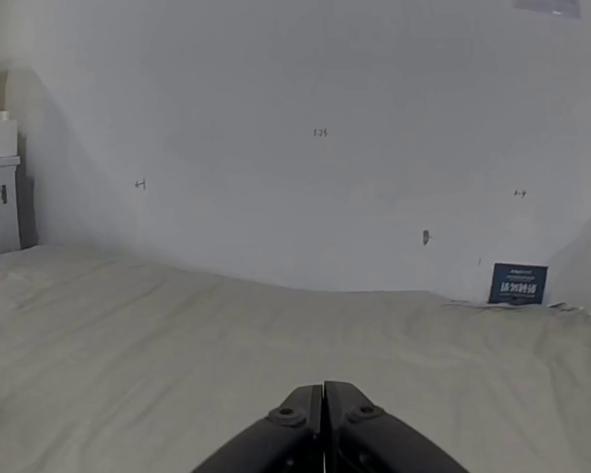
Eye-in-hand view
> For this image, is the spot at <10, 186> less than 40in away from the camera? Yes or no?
no
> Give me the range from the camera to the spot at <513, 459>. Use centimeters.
45.4
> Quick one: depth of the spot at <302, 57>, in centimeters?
110.9
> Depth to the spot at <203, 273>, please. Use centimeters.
126.2
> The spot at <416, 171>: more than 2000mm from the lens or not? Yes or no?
no
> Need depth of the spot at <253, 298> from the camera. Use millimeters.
1078
